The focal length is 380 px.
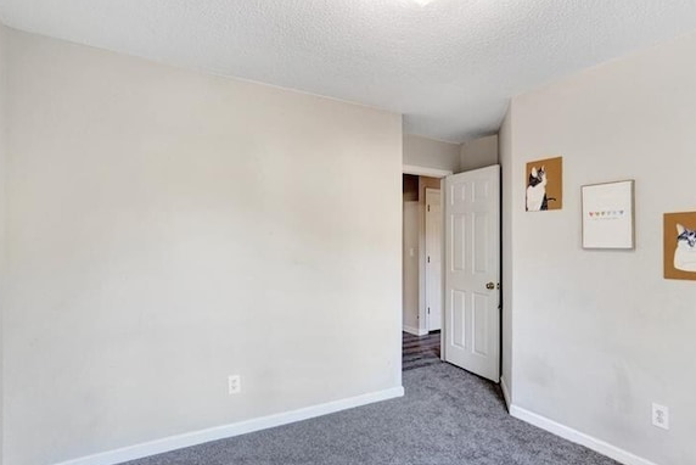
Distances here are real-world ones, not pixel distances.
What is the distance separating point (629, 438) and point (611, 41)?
2247mm

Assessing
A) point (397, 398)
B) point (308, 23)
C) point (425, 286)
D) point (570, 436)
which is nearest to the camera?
point (308, 23)

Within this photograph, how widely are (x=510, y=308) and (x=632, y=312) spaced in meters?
0.92

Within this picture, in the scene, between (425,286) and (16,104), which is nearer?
(16,104)

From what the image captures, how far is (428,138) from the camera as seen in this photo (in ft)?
13.4

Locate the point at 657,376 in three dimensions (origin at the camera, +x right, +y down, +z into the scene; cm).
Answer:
(171, 79, 203)

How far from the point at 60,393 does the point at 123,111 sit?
1.63 m

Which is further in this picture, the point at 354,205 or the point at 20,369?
the point at 354,205

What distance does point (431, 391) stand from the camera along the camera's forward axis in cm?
329

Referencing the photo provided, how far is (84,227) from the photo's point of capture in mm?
2225

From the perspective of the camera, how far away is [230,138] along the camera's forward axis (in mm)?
2629

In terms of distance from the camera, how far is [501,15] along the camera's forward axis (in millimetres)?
1843

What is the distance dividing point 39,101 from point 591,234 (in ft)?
10.7

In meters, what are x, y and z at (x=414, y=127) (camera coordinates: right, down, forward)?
(0.65, -1.02, 3.72)

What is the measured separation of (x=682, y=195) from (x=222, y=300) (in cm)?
275

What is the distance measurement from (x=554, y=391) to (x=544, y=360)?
20cm

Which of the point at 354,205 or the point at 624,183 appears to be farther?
the point at 354,205

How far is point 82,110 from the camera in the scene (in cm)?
223

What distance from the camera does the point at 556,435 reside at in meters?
2.50

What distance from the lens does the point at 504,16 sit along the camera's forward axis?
1852mm

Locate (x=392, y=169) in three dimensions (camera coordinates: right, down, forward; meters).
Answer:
(0.38, -0.53, 3.26)

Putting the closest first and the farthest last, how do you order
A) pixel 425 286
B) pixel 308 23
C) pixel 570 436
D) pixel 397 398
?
pixel 308 23 < pixel 570 436 < pixel 397 398 < pixel 425 286

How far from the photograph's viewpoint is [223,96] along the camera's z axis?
2611 mm
